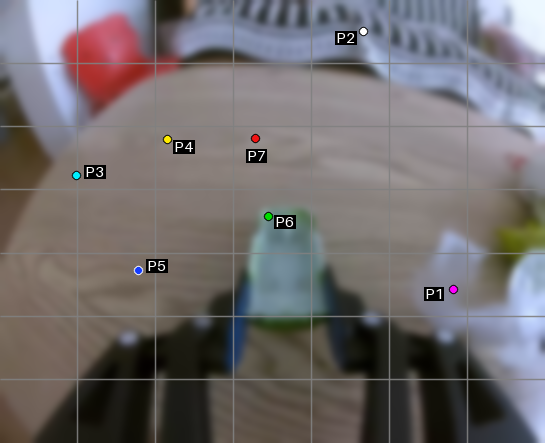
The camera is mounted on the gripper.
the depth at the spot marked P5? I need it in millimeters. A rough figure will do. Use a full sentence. Along the camera's viewing axis, the spot marked P5 is 160mm out.
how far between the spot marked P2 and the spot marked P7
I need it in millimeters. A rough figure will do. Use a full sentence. A straight line from the spot marked P2 to the spot marked P7 would be 655mm long.
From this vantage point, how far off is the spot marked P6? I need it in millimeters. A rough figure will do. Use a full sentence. The spot marked P6 appears at a camera distance of 149mm.
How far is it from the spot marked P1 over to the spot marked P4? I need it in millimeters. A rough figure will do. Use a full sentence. The distance of the spot marked P1 from the spot marked P4 is about 302mm.
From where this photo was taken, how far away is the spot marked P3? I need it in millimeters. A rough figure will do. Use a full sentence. The z-distance from the camera to the spot marked P3 is 217mm.
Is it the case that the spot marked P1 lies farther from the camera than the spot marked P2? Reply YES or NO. NO.
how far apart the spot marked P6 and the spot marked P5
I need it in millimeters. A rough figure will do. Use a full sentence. distance from the spot marked P6 to the spot marked P5 is roughly 104mm
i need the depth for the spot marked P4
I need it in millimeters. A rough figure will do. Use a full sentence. The spot marked P4 sits 240mm from the camera.
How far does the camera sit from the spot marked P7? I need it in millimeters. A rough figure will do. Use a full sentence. The distance between the camera and the spot marked P7 comes out to 235mm.
